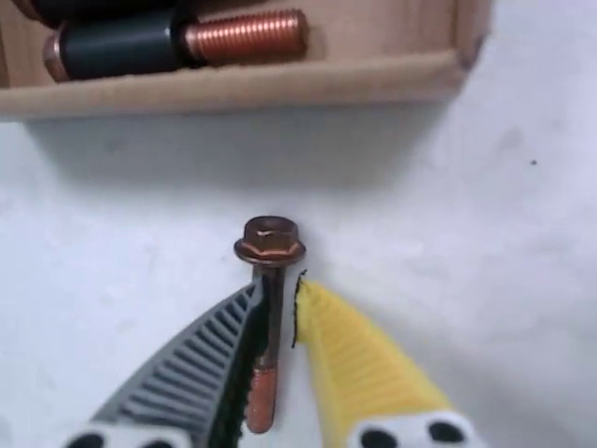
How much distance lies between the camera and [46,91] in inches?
4.58

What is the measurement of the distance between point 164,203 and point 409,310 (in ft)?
0.29

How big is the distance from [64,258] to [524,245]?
159 mm

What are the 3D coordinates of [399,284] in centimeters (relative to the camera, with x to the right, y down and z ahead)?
(3.0, 1.7, 12.5)

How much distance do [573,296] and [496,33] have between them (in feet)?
0.23

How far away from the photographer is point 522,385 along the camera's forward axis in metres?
0.12

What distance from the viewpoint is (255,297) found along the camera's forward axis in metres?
0.12

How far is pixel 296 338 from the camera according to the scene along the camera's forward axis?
12.6 cm

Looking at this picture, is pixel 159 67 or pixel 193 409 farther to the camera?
pixel 159 67

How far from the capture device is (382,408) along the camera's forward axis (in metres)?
0.08

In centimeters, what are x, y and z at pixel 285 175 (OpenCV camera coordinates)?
(-0.4, -1.6, 12.9)

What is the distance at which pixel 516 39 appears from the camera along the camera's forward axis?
0.336ft

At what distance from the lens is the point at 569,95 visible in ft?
0.33

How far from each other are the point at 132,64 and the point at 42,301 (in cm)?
10.7

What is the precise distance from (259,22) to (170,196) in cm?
6.3

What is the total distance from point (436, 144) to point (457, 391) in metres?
0.07

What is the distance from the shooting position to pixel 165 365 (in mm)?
92

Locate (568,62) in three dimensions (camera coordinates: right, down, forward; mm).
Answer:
(64, -39, 100)

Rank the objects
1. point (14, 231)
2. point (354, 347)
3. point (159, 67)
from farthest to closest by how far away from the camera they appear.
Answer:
point (14, 231) > point (159, 67) > point (354, 347)

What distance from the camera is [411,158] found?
0.381 ft

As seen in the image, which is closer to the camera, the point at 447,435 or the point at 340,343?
the point at 447,435

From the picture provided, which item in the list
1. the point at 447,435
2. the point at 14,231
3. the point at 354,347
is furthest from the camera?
the point at 14,231

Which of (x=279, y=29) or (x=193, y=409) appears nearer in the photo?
(x=193, y=409)
